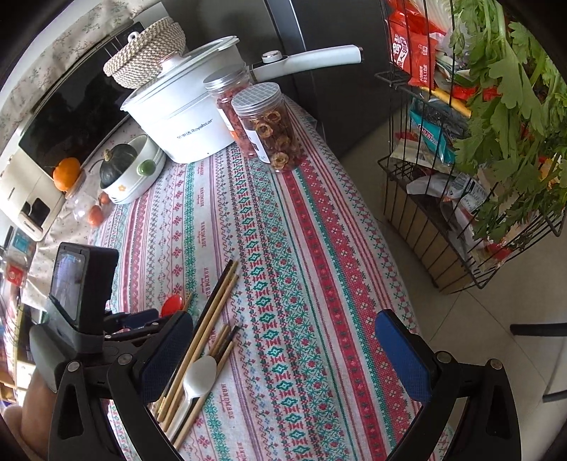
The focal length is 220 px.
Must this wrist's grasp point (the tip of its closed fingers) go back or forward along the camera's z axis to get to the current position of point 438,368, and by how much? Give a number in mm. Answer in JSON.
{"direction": "back", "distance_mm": 71}

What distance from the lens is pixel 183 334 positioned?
0.315ft

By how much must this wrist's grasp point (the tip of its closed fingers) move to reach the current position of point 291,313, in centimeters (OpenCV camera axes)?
(0.5, 2.6, 7.9)

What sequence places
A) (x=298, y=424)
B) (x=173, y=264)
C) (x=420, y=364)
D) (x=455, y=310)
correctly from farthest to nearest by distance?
(x=455, y=310) → (x=173, y=264) → (x=298, y=424) → (x=420, y=364)

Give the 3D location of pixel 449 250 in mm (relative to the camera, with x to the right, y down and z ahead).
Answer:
(277, 3, 291)

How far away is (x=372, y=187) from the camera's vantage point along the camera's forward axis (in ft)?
1.912

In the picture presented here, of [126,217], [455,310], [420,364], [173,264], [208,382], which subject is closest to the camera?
[420,364]

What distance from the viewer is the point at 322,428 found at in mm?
147

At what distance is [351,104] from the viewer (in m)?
0.504

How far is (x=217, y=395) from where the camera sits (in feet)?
0.617

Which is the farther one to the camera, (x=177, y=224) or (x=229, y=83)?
(x=177, y=224)

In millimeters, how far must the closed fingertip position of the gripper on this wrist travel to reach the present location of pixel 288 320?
83

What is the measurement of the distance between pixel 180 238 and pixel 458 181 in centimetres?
39.7

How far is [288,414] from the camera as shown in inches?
6.46

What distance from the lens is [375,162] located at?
61.5cm

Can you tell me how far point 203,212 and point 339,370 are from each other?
267 millimetres

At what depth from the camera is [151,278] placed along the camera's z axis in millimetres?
280

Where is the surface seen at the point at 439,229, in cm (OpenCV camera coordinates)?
(25.7, -3.3, 29.6)

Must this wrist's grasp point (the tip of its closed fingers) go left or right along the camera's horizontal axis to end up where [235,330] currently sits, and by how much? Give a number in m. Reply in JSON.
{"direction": "left", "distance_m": 0.053}

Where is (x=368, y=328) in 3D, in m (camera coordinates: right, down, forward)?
(0.075, 0.071, 0.176)

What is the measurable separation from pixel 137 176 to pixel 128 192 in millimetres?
38

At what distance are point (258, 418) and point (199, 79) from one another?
414 mm

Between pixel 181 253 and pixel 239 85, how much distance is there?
23.7 cm

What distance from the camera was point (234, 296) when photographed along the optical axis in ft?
0.767

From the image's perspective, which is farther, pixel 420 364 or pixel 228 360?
pixel 228 360

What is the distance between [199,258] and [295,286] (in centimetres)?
13.4
